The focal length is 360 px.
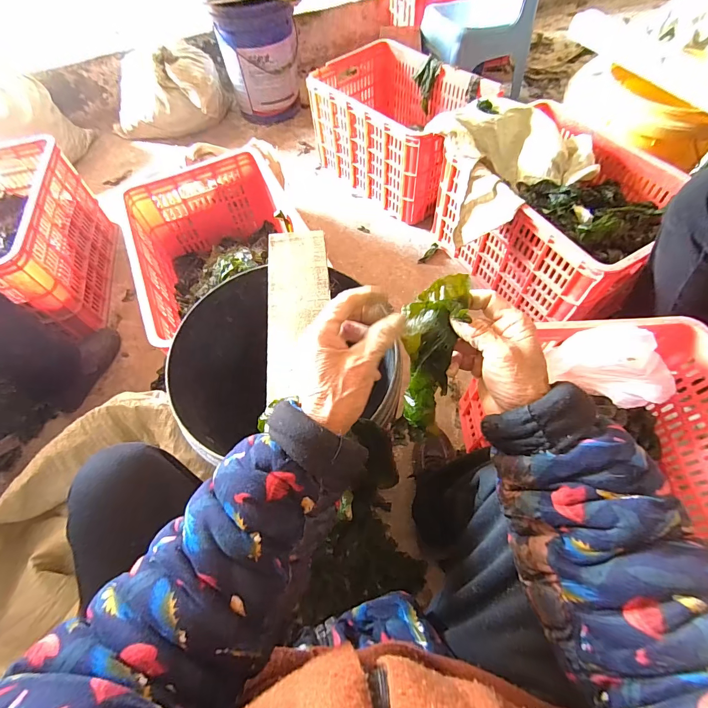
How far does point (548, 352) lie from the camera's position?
629 millimetres

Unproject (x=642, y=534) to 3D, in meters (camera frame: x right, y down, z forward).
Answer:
(0.190, 0.119, 0.234)

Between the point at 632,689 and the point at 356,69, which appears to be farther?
the point at 356,69

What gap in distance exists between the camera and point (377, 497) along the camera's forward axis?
74.4cm

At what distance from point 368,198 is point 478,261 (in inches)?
17.92

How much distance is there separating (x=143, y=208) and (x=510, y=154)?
94.0 centimetres

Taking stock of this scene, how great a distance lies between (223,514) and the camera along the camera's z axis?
239mm

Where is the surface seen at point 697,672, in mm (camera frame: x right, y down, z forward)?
(203, 188, 210)

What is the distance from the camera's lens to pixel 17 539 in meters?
0.550

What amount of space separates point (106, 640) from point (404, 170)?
1081mm

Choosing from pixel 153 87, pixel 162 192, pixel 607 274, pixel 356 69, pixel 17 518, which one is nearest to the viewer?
pixel 17 518

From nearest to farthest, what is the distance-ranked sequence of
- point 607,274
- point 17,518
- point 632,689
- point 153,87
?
point 632,689 < point 17,518 < point 607,274 < point 153,87

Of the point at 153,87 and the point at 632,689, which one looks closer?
the point at 632,689

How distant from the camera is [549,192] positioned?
81.4 centimetres

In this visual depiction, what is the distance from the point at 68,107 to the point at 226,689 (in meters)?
1.949

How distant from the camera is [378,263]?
1.070 meters

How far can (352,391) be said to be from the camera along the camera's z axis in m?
0.259

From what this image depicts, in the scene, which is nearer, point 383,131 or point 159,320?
point 159,320

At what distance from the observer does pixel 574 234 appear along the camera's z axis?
74.6 cm

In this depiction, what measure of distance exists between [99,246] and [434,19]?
140.3 centimetres

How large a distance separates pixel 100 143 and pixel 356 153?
3.772ft

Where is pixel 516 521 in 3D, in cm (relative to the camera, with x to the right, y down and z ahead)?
(13.4, 13.8, 29.2)

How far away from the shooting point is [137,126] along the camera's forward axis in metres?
1.397
